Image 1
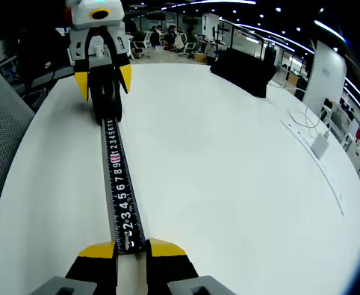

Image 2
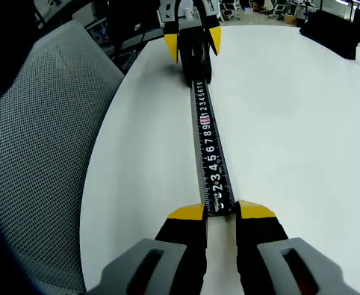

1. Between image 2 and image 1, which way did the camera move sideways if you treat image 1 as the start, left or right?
left
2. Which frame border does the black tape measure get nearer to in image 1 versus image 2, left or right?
left
